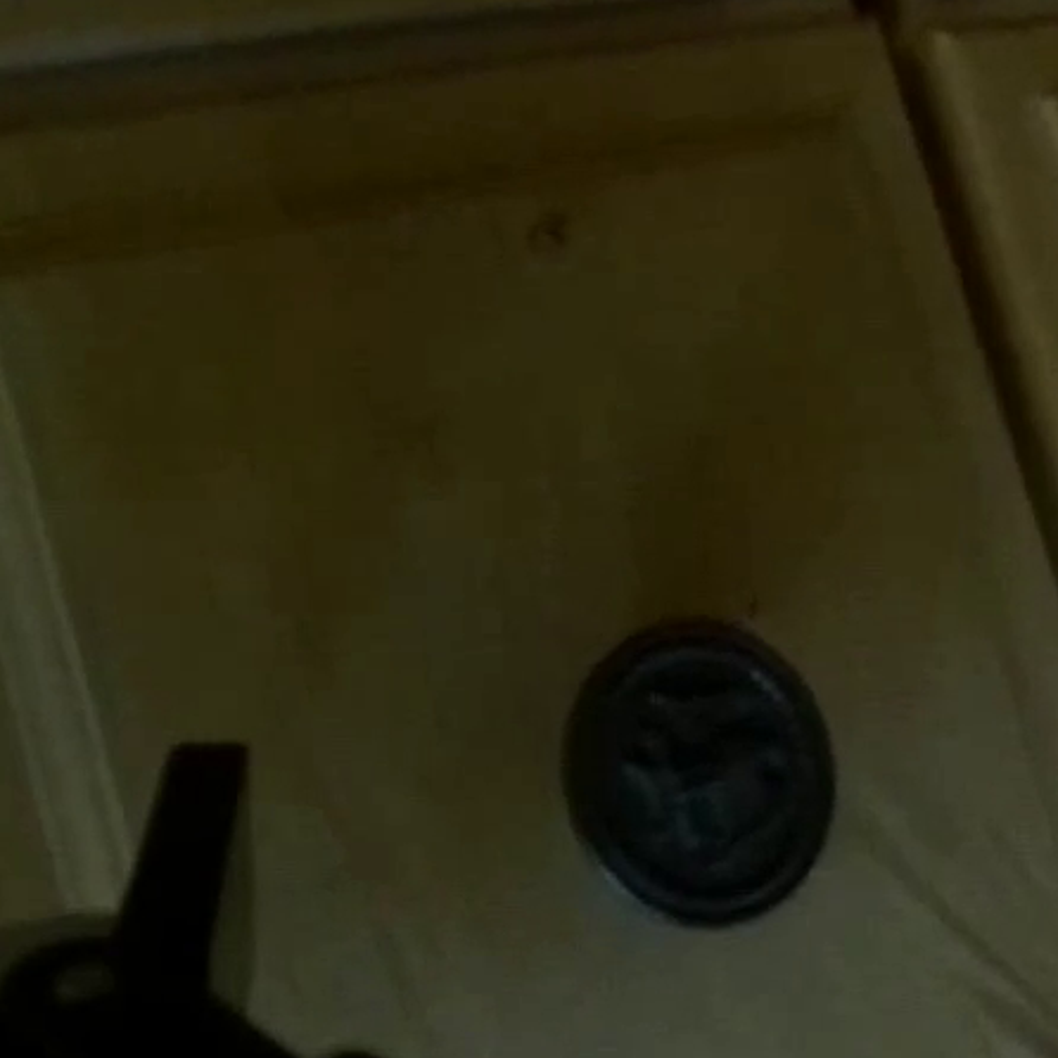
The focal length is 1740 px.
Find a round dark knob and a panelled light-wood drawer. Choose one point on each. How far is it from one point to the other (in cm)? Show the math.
Round dark knob: at (700, 774), depth ≈ 17.3 cm
Panelled light-wood drawer: at (340, 532), depth ≈ 18.3 cm
Gap in the image plane ≈ 4.4 cm
Depth gap = 18.3 - 17.3 = 1.0 cm
Straight-line distance = √(gap in the image plane² + depth gap²) = √(4.4² + 1.0²) = 4.5 cm
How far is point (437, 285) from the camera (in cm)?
19.1
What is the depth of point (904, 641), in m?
0.209
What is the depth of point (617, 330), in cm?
19.9
